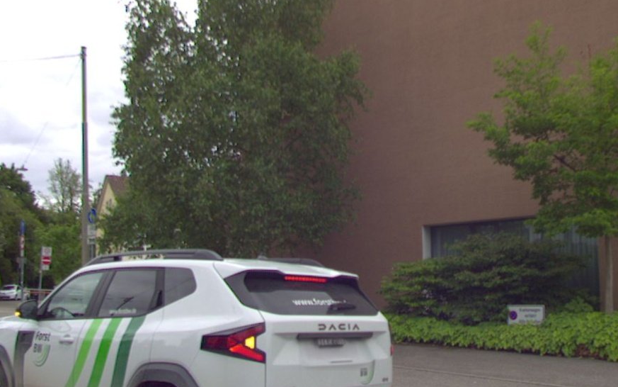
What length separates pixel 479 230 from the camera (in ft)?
58.6

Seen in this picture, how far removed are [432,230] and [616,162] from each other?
21.4 feet

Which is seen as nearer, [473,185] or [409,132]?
[473,185]

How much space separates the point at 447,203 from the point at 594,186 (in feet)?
19.0

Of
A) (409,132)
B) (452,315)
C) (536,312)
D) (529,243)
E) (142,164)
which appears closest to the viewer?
(452,315)

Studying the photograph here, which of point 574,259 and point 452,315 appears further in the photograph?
point 574,259

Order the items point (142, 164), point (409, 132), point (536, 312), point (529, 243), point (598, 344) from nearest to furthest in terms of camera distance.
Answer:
point (598, 344), point (536, 312), point (529, 243), point (142, 164), point (409, 132)

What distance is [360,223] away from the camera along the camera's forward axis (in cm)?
1999

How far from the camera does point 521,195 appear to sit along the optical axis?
16.6 m

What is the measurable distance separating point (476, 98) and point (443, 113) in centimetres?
101

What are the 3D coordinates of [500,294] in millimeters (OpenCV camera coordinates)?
(3883, 1975, 14063)

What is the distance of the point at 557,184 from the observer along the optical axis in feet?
52.5

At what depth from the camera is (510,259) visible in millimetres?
14416

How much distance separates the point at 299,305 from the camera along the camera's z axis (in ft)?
12.8

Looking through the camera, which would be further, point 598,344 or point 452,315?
point 598,344

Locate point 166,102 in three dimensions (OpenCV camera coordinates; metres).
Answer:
(-3.35, -2.07, 16.95)

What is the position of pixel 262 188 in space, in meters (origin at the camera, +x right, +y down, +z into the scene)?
(-1.02, -0.09, 15.81)

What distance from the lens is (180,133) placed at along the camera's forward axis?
63.7 ft

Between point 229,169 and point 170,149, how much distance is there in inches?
60.5

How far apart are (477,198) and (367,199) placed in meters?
3.55

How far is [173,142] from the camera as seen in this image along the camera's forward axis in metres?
15.7

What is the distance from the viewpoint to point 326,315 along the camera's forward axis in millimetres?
3799

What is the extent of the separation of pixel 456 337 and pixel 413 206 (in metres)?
14.5
